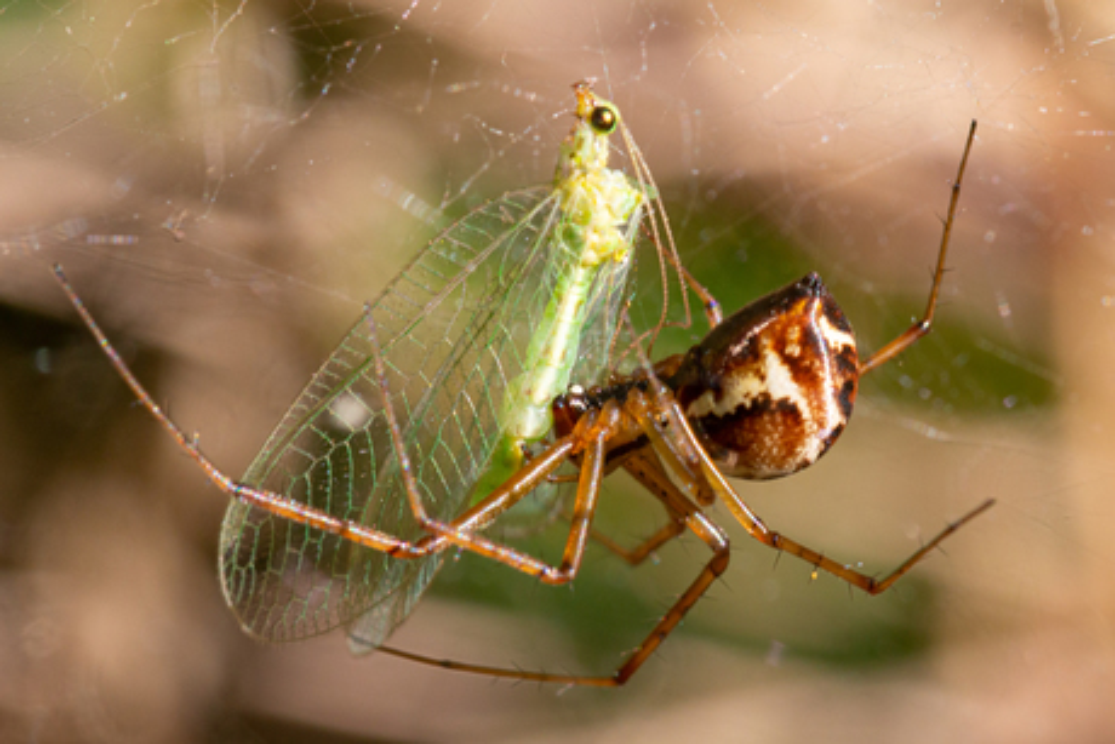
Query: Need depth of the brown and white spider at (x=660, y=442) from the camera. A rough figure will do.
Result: approx. 0.02 meters
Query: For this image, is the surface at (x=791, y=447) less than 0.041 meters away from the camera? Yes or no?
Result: yes
